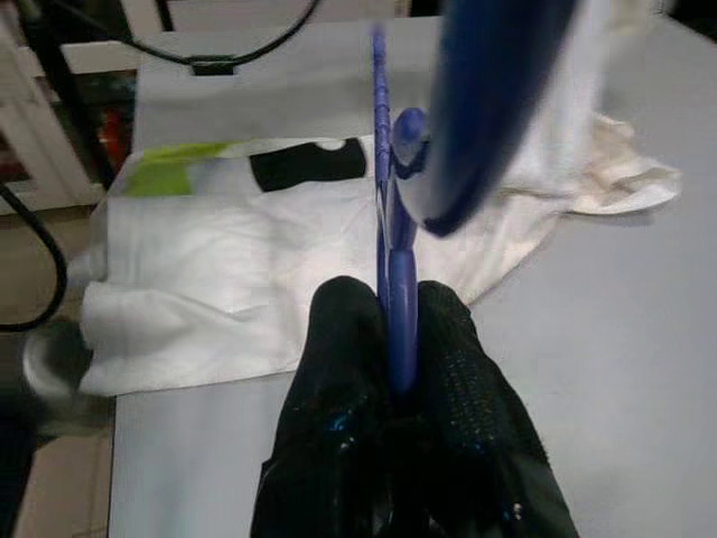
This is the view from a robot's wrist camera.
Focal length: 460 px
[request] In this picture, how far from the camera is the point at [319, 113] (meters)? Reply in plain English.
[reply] Approximately 0.419 m.
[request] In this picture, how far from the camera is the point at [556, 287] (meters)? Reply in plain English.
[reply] 0.269 m.
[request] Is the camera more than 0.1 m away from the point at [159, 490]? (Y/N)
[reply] Y
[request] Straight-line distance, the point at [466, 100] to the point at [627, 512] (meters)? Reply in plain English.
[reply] Straight line: 0.220 m.
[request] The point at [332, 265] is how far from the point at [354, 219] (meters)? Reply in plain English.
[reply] Around 0.043 m, point to point.
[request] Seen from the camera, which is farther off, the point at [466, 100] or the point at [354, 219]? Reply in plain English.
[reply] the point at [354, 219]
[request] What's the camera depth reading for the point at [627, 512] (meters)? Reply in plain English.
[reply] Roughly 0.196 m from the viewpoint.
